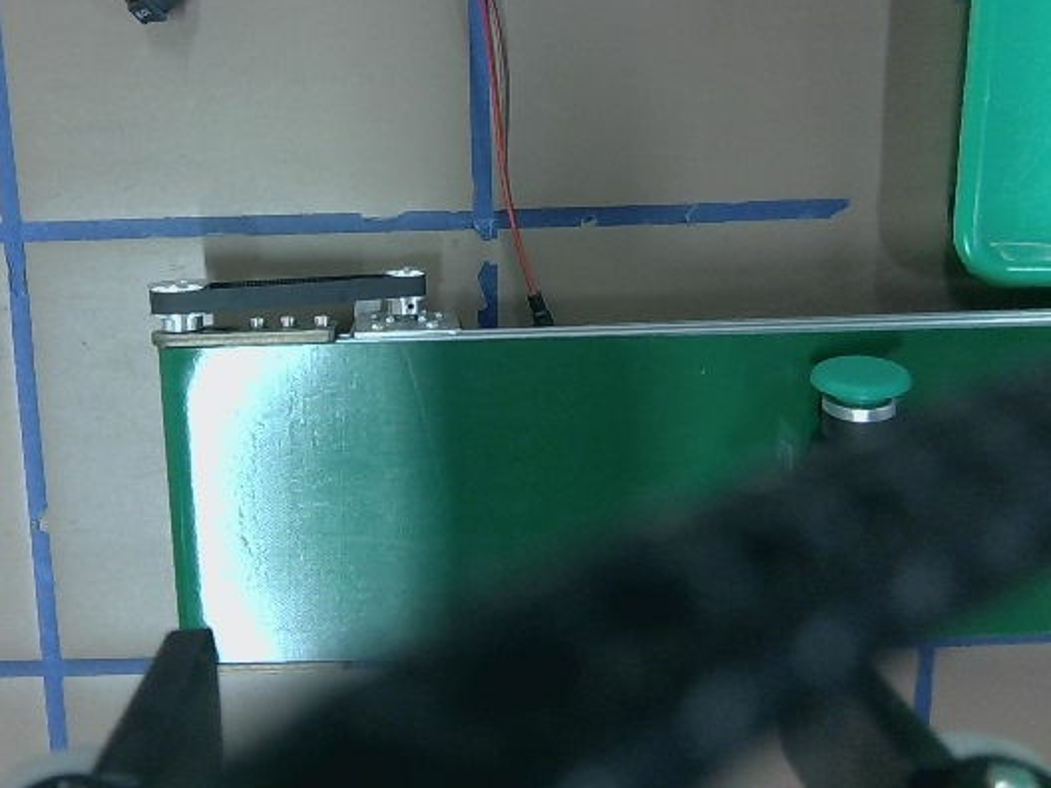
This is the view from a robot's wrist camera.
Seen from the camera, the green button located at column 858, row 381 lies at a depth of 39 cm.
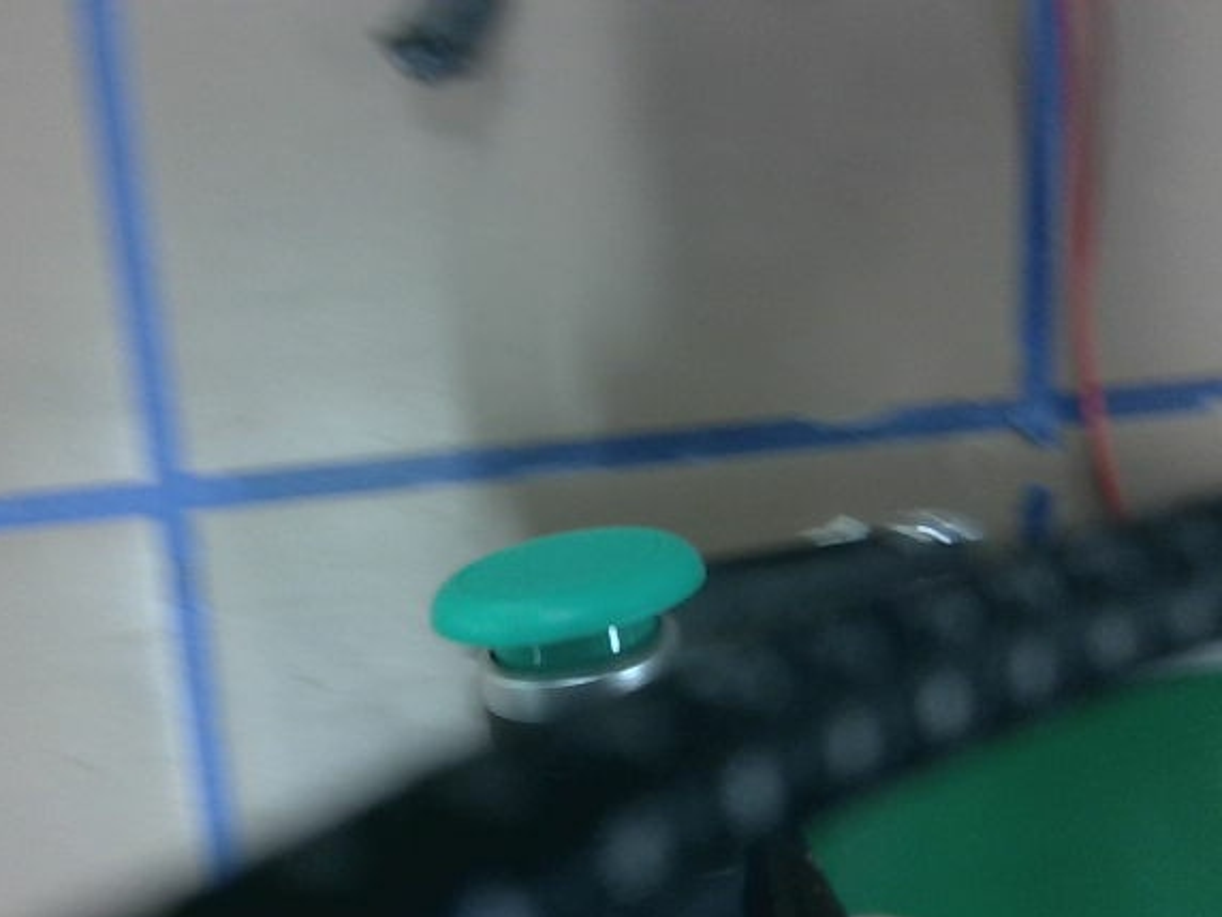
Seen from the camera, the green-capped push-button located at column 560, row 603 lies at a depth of 17 cm.
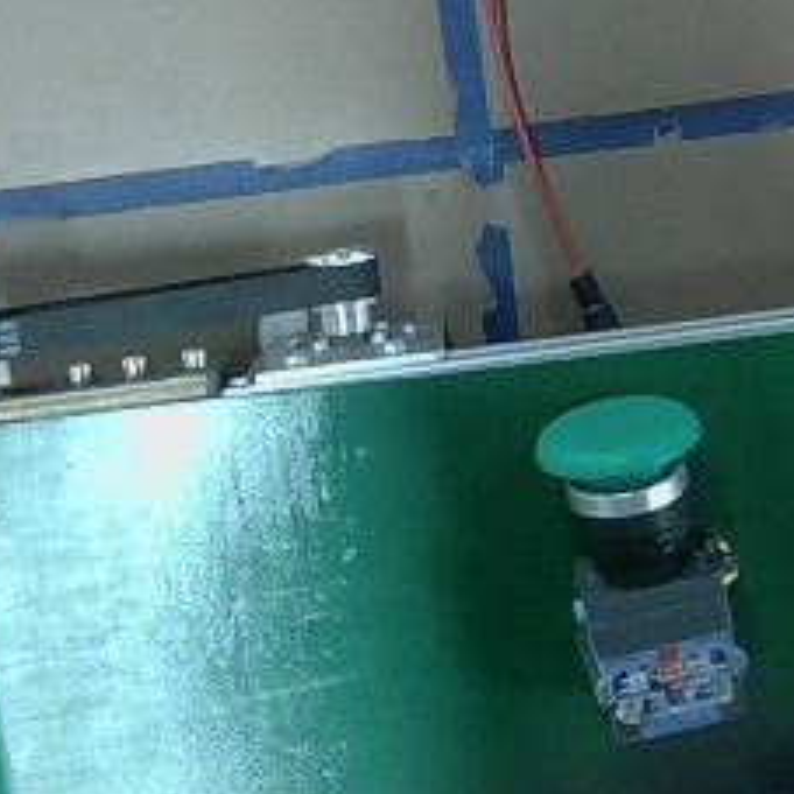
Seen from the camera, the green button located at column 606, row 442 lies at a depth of 39 cm.
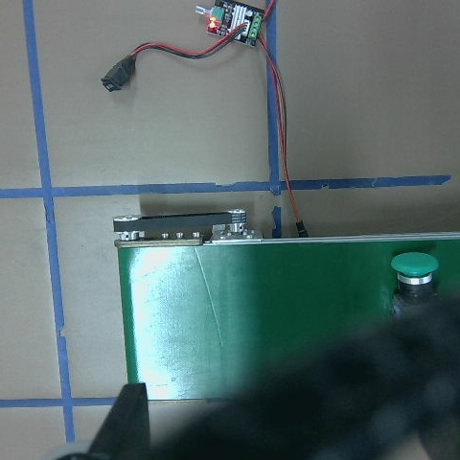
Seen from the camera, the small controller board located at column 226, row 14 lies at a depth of 44 cm.
